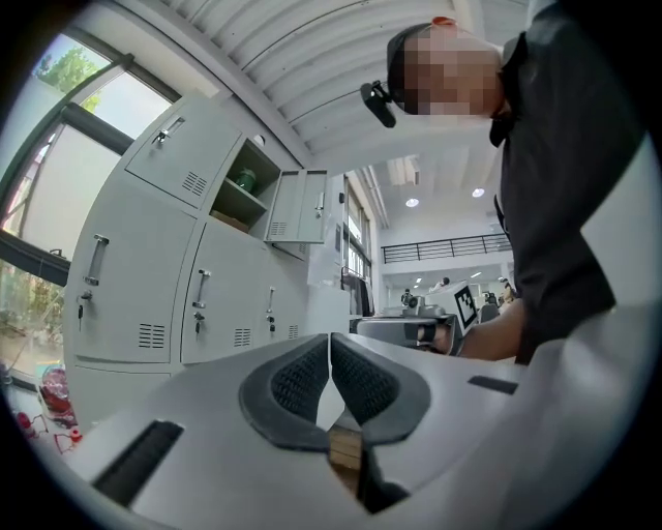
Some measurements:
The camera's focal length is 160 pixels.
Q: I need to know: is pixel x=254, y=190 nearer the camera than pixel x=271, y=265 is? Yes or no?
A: no
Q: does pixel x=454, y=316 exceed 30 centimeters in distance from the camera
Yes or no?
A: no
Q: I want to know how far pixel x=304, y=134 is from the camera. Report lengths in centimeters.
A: 145.2
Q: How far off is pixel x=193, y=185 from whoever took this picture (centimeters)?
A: 36.6
